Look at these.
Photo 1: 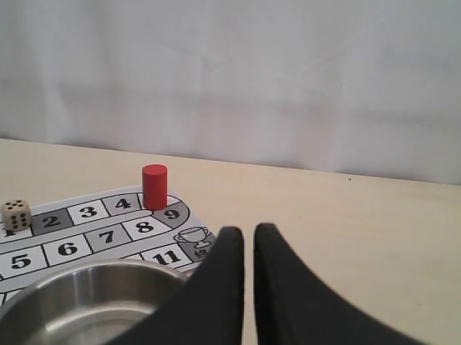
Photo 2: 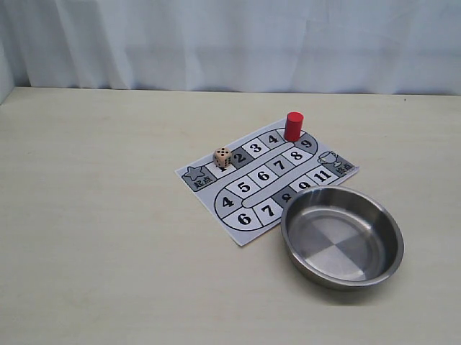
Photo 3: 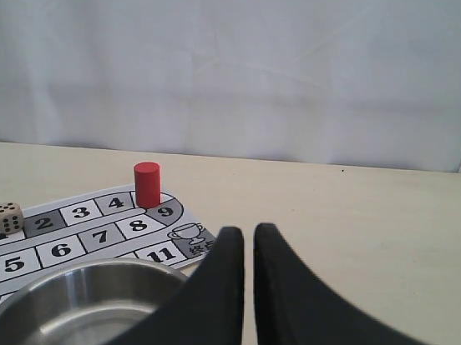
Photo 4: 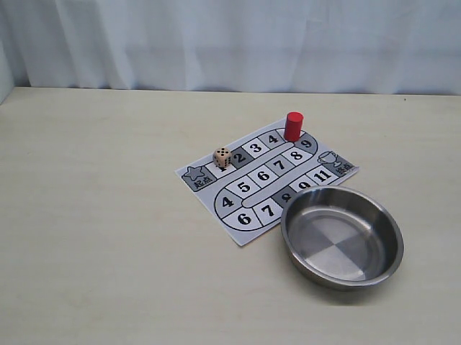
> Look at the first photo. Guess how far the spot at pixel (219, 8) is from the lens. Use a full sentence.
The camera is separated from the spot at pixel (219, 8) by 61.7 cm.
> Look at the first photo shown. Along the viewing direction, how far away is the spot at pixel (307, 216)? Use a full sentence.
The camera sees the spot at pixel (307, 216) at a depth of 57.5 cm.
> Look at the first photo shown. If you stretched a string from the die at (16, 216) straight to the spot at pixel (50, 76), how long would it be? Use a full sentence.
The distance from the die at (16, 216) to the spot at pixel (50, 76) is 29.9 cm.
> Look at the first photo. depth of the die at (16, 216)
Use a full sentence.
The distance between the lens and the die at (16, 216) is 49.3 cm.
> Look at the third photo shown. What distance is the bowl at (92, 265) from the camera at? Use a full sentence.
The distance between the camera and the bowl at (92, 265) comes out to 38.8 cm.
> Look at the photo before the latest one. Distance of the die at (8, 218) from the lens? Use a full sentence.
Along the camera's viewing axis, the die at (8, 218) is 48.7 cm out.
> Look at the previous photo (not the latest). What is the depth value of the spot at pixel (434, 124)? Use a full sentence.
The spot at pixel (434, 124) sits 67.8 cm from the camera.
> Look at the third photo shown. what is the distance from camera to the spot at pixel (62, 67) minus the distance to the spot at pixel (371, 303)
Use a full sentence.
The depth gap between the spot at pixel (371, 303) and the farther spot at pixel (62, 67) is 25.7 cm.
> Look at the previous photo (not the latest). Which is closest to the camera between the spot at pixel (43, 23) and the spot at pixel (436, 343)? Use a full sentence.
Between the spot at pixel (43, 23) and the spot at pixel (436, 343), the one more in the foreground is the spot at pixel (436, 343).
